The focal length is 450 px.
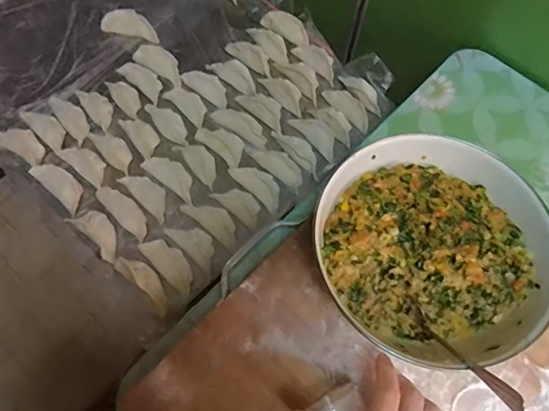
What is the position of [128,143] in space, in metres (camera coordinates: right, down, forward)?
(-0.174, -0.075, 0.547)

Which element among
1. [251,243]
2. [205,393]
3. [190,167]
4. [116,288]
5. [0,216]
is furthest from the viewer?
[0,216]

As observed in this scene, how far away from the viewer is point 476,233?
1.256 ft

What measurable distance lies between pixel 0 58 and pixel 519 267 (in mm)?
654

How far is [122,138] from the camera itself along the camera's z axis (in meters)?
0.554

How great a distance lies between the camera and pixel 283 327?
40.2cm

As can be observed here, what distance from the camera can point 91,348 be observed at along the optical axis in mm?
865

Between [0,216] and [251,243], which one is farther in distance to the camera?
[0,216]

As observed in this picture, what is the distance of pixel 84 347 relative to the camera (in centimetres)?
86.6

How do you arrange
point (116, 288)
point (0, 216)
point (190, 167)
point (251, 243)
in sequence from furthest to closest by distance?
point (0, 216), point (116, 288), point (190, 167), point (251, 243)

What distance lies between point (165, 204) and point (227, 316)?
173 mm

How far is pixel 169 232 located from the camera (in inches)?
19.42

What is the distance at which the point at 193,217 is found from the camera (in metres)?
0.501

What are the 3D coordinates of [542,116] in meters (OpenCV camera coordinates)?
(0.326, -0.108, 0.537)

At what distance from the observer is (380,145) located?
40.9 centimetres

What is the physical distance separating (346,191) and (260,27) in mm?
323

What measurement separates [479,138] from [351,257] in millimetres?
257

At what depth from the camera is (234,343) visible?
1.293 feet

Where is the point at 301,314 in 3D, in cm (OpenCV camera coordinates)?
(2.5, 9.9, 41.0)

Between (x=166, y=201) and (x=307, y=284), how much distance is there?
7.75 inches

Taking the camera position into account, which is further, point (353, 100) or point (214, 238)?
point (353, 100)

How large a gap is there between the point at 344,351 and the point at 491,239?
0.538ft

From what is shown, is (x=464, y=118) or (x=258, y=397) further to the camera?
(x=464, y=118)
